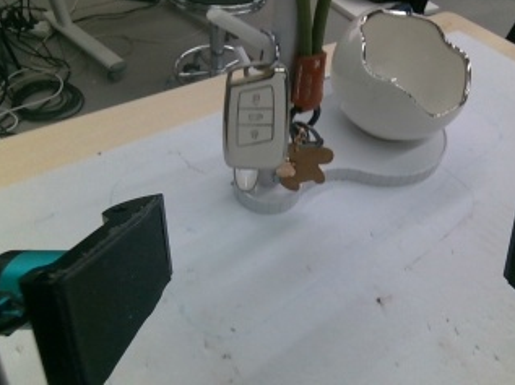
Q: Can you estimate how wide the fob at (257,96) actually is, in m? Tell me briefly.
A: From the image, the width of the fob at (257,96) is estimated at 0.039 m.
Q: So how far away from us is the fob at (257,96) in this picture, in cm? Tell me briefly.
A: Relative to the camera, the fob at (257,96) sits at a depth of 21.0 cm.
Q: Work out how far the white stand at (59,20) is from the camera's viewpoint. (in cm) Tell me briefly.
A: The white stand at (59,20) is at a depth of 145.3 cm.
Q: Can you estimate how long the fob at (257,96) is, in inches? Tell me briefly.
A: Physically, the fob at (257,96) is about 2.3 in in length.
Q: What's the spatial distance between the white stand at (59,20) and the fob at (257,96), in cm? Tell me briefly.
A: Between the white stand at (59,20) and the fob at (257,96), the distance is 171.5 cm.
